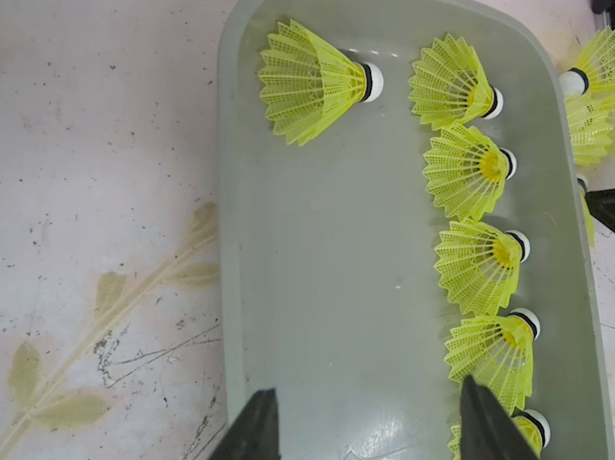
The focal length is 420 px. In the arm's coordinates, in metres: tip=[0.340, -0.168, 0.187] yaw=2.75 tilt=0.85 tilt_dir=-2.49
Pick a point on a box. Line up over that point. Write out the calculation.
Box: pixel (351, 265)
Where the gripper would land: (251, 350)
Offset right in the image: about 0.079 m
Offset up in the image: about 0.038 m
Image right, in the arm's axes = (cos(yaw), sin(yaw)) = (cos(2.75), sin(2.75)) = (-0.924, 0.382)
Image up, in the arm's axes = (-sin(yaw), cos(yaw)) = (-0.382, -0.924)
Move = offset right * image right + offset up * image up = 0.079 * (-0.924, 0.382) + 0.038 * (-0.382, -0.924) = (-0.088, -0.005) m
Goal = tip + move = (0.340, -0.168) + (-0.088, -0.005) = (0.252, -0.173) m
Distance to move = sqrt((-0.088)^2 + (-0.005)^2) = 0.088 m
Lined up already (within 0.02 m)? 0.088 >= 0.02, so no
